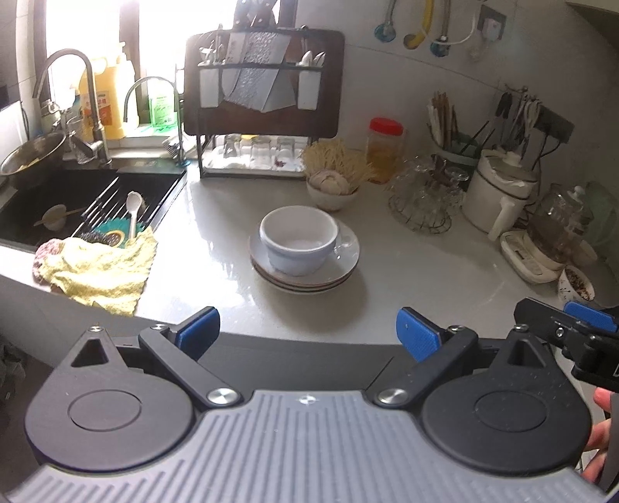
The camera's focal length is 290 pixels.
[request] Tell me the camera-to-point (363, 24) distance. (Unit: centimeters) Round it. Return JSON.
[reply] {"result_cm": 58}
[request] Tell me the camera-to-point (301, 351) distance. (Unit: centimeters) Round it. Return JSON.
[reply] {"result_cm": 41}
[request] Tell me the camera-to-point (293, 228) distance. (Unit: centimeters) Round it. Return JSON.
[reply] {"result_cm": 50}
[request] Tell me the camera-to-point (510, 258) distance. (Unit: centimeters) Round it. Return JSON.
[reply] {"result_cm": 57}
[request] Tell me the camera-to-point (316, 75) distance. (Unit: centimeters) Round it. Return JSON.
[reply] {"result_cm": 55}
